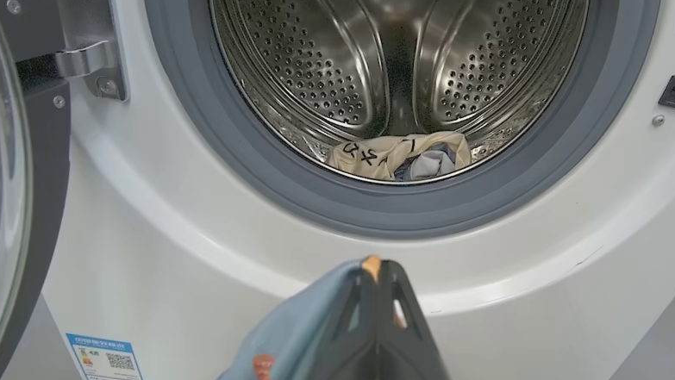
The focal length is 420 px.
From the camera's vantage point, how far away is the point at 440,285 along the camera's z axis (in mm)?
375

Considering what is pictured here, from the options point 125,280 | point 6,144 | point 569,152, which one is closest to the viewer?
point 6,144

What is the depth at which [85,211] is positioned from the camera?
344mm

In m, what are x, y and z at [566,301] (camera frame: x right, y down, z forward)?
(0.208, 0.102, 0.354)

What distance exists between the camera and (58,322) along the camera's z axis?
421mm

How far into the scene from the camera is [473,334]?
0.39m

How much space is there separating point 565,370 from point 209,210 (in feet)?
1.27

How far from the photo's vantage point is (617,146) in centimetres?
29.2

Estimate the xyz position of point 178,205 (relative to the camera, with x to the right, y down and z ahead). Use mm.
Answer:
(-127, 13, 353)

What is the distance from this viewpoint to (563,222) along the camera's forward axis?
0.33 m

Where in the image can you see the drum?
(303, 46)

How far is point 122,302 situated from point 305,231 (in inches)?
7.17

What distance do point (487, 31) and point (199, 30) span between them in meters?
0.45

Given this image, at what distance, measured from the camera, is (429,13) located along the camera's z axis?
59.2cm

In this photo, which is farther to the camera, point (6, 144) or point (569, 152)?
point (569, 152)

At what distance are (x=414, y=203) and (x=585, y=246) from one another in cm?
15.0

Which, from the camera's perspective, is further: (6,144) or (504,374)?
(504,374)

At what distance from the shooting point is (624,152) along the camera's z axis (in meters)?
0.29
